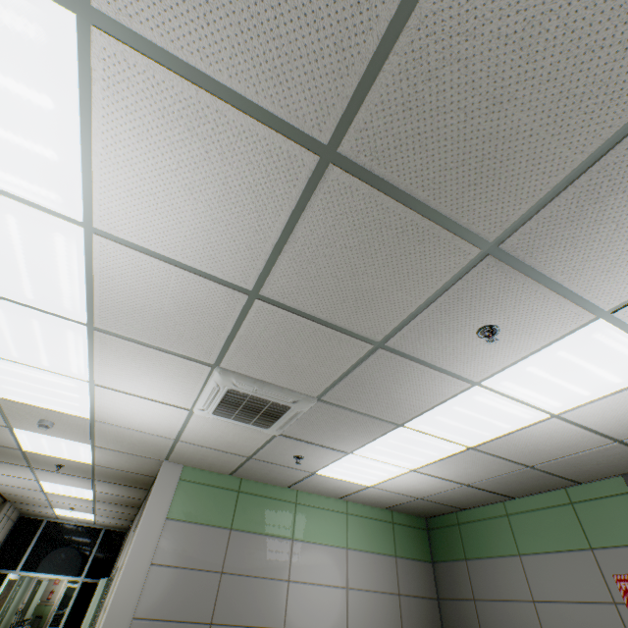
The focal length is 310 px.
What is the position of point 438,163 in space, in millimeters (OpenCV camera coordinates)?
(554, -672, 1401)

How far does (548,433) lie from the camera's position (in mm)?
3215

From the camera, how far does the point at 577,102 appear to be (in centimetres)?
121

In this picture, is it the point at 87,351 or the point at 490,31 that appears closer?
the point at 490,31

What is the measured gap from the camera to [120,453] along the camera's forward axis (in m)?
4.62

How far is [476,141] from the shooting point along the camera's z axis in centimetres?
133

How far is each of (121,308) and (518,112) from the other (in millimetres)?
2541

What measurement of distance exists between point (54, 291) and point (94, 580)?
1136cm

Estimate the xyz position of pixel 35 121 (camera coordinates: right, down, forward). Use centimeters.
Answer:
(-123, -85, 139)

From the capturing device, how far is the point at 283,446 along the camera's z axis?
3.99m

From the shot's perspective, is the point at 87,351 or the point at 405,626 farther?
the point at 405,626

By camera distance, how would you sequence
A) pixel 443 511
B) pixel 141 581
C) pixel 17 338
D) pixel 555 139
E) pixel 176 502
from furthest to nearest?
pixel 443 511 > pixel 176 502 > pixel 141 581 > pixel 17 338 > pixel 555 139

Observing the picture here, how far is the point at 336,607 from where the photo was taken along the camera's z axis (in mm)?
4641

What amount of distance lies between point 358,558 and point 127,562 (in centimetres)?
345

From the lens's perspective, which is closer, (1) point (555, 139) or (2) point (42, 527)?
(1) point (555, 139)

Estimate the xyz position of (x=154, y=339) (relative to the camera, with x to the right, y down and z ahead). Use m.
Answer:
(-1.27, 0.20, 2.50)

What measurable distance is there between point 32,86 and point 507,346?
2987 mm

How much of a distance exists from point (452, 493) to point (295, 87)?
18.6 feet

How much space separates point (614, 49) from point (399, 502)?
615cm

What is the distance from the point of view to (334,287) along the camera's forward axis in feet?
6.50

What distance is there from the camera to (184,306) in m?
2.20

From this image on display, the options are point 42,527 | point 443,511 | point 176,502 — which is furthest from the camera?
point 42,527

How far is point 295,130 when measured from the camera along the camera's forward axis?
136 cm
